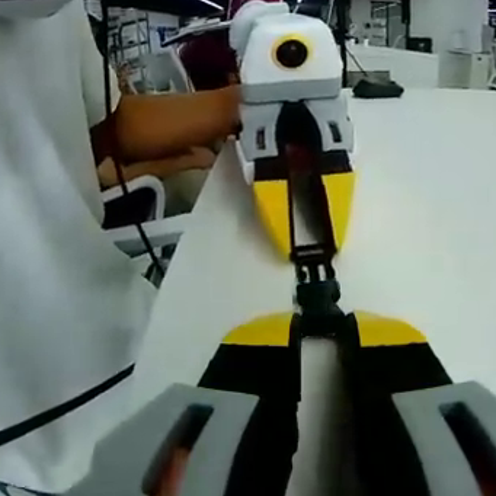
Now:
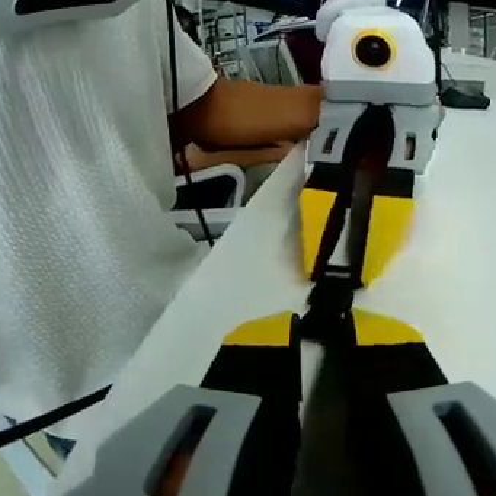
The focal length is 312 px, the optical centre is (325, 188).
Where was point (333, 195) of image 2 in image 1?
[285, 184]
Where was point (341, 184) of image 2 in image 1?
[283, 174]
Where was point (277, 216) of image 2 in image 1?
[223, 215]
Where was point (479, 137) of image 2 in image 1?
[398, 123]
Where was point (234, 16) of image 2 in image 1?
[137, 22]
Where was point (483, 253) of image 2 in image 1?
[429, 225]
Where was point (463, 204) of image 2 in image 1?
[398, 184]
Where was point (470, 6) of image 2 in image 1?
out of view
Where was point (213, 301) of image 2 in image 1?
[184, 310]
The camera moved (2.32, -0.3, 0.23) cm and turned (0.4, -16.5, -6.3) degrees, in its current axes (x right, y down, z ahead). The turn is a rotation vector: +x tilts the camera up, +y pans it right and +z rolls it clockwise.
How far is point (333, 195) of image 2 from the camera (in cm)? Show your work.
In image 1: (285, 184)
Lens distortion: small
Without the rotation = (285, 184) rotated by (-0.4, 16.5, 6.3) degrees = (376, 187)
Parallax in x = 376 − 333 = 43 px
Pixels from centre = 376 − 325 = 51 px
Depth = (focal length × move right − pixels from centre × move ahead) / parallax = (312 × 2.32 − 51 × 0.23) / 43 = (723.84 − 11.73) / 43 = 712.11 / 43 = 16.6 cm
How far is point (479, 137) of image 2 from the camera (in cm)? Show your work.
In image 1: (398, 123)
Lens distortion: too large to triangulate
Depth ≈ 36.6 cm
